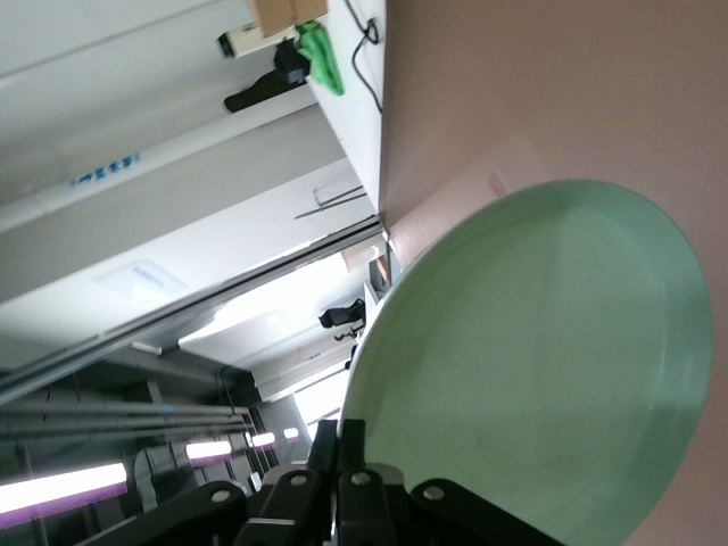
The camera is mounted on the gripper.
**Question:** Point [360, 110] from point [438, 295], distance? Answer in centimetres.
**Answer:** 82.1

**Question:** For this image, determine the depth of point [381, 320]. Answer in centimetres.
**Answer:** 15.5

**Question:** Out of point [360, 110] and point [572, 327], which one is the farther away?
**Answer:** point [360, 110]

**Question:** How far does the camera sit from point [438, 295]? Answer in centimetres.
**Answer:** 16.9

